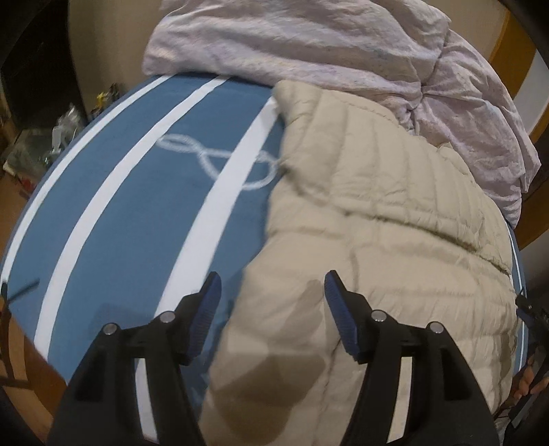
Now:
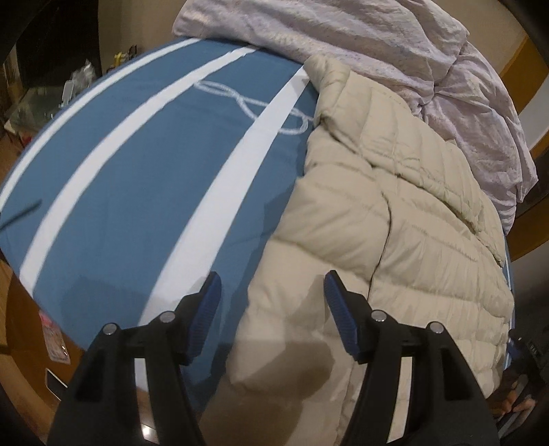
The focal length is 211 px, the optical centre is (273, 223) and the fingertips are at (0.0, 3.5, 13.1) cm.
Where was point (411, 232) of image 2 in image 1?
[382, 298]
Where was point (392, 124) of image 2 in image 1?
[372, 151]
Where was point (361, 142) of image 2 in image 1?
[332, 187]
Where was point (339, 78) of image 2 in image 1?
[305, 109]
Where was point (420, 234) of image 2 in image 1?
[395, 297]
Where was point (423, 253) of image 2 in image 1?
[399, 313]
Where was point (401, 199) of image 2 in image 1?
[380, 248]
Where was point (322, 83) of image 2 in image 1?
[288, 118]
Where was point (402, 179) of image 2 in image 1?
[383, 221]
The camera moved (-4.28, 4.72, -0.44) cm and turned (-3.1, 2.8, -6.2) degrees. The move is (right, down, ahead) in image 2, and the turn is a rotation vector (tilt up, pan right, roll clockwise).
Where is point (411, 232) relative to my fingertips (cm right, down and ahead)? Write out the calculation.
In image 1: (382, 298)
Lens distortion: too large to triangulate
Depth: about 14.3 cm
Right of the camera: about 11.0 cm
Down from the camera: about 0.7 cm
From the fingertips = (right, down, depth) - fingertips = (11.0, 0.7, 14.3) - (0.0, 3.5, 13.1) = (11.0, -2.8, 1.2) cm
Between the fingers? no
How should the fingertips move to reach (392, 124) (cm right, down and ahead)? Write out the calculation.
In image 1: (372, 151)
Lens distortion: too large to triangulate
Depth: about 22.2 cm
Right of the camera: about 15.6 cm
Down from the camera: about -13.1 cm
From the fingertips = (right, down, depth) - fingertips = (15.6, -13.1, 22.2) - (0.0, 3.5, 13.1) = (15.6, -16.6, 9.1) cm
Between the fingers? no
